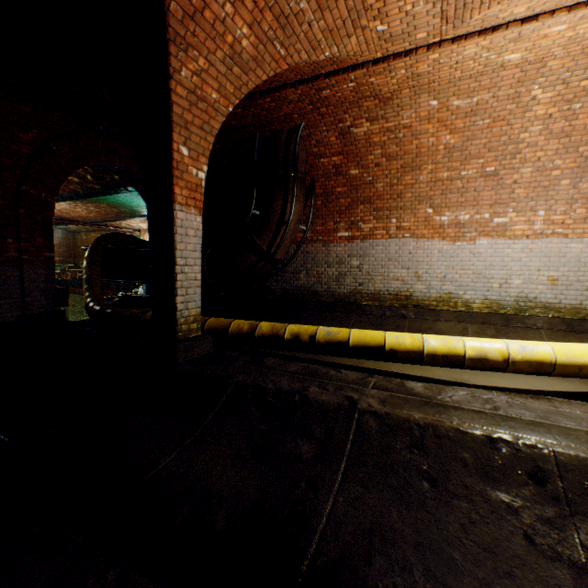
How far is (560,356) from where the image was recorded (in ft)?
11.6

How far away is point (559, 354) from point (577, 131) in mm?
4321

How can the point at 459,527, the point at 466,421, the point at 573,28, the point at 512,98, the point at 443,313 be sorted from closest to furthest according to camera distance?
the point at 459,527 → the point at 466,421 → the point at 573,28 → the point at 512,98 → the point at 443,313

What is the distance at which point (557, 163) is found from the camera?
5.54 m

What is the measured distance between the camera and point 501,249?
20.5 feet

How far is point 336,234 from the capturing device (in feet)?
25.3

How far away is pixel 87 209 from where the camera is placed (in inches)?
699

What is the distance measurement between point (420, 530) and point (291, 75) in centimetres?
596

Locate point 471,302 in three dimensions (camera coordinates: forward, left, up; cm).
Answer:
(655, -396, -19)

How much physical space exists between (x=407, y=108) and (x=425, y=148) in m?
0.94

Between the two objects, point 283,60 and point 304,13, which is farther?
point 283,60

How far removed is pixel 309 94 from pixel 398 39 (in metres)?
1.65

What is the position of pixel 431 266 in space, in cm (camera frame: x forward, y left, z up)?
(684, -320, 63)

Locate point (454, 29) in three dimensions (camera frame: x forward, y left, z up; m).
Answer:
(3.92, -2.14, 3.52)

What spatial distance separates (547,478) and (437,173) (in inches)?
241

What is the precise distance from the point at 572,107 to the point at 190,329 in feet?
23.4

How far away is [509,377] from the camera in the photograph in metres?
4.54

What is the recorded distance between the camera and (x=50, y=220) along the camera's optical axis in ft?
21.2

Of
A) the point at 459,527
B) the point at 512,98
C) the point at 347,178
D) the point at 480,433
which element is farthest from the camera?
the point at 347,178

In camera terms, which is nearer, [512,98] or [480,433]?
[480,433]

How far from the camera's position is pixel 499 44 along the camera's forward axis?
4.05 m

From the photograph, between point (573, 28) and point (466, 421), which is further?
point (573, 28)

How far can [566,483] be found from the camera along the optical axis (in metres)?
1.76
